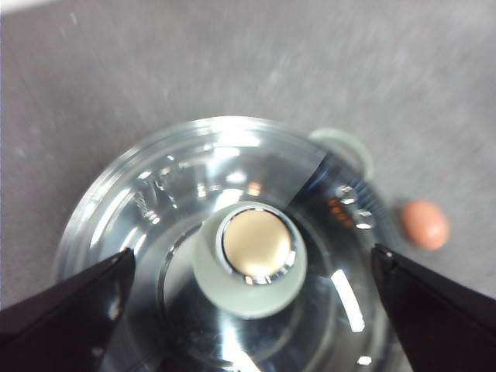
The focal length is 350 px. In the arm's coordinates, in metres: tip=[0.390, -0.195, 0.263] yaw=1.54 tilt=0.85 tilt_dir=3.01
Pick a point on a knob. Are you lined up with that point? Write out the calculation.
Knob: at (256, 256)
Where the gripper would land, going straight down: (238, 299)
Gap right in the picture ~ 0.007 m
Gap up in the picture ~ 0.018 m
Picture right, in the arm's axes = (cos(yaw), sin(yaw)) = (cos(1.54), sin(1.54)) = (0.031, 1.000)
Picture up, in the arm's axes = (-sin(yaw), cos(yaw)) = (-1.000, 0.031)
Move = gap right * picture right + gap up * picture up = 0.007 * (0.031, 1.000) + 0.018 * (-1.000, 0.031) = (-0.018, 0.008) m
New position = tip + move = (0.390, -0.195) + (-0.018, 0.008) = (0.372, -0.187) m
Distance to move = sqrt((-0.018)**2 + 0.008**2) = 0.01970 m
Lined up (within 0.02 m)? 0.01970 < 0.02, so yes
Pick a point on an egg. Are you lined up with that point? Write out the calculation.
Egg: at (425, 225)
Where the gripper would land, going straight down: (238, 299)
Gap right in the picture ~ 0.218 m
Gap up in the picture ~ 0.109 m
Picture right, in the arm's axes = (cos(yaw), sin(yaw)) = (cos(1.54), sin(1.54)) = (0.031, 1.000)
Picture up, in the arm's axes = (-sin(yaw), cos(yaw)) = (-1.000, 0.031)
Move = gap right * picture right + gap up * picture up = 0.218 * (0.031, 1.000) + 0.109 * (-1.000, 0.031) = (-0.102, 0.221) m
New position = tip + move = (0.390, -0.195) + (-0.102, 0.221) = (0.288, 0.026) m
Distance to move = sqrt((-0.102)**2 + 0.221**2) = 0.243 m
Lined up (within 0.02 m)? 0.243 >= 0.02, so no
